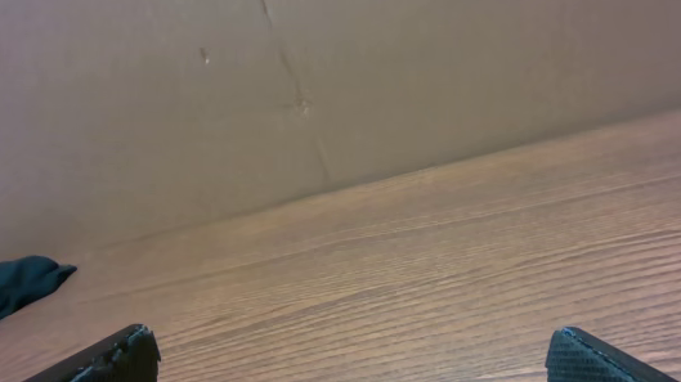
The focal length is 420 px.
1. What's the spatial distance between the point at [527, 264] and the point at [640, 299] (cm)? Answer in JSON.
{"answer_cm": 9}
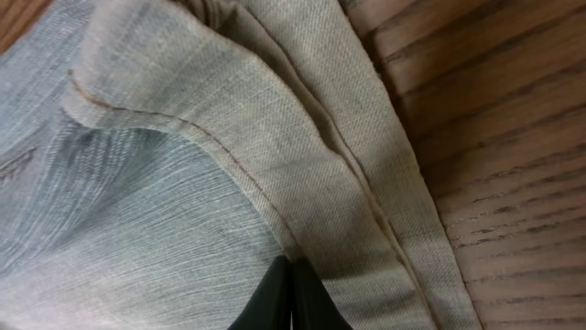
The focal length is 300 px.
2. What's the spatial distance between the point at [291, 119] and the point at [507, 116] (cm)? Answer in JSON.
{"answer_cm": 6}
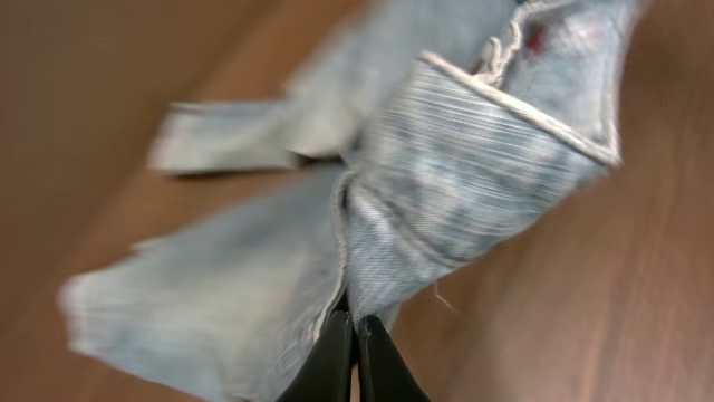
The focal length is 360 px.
3. What's the spatial distance between the point at [562, 221] and the point at [30, 336] (cm)? Answer in JSON.
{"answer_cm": 58}
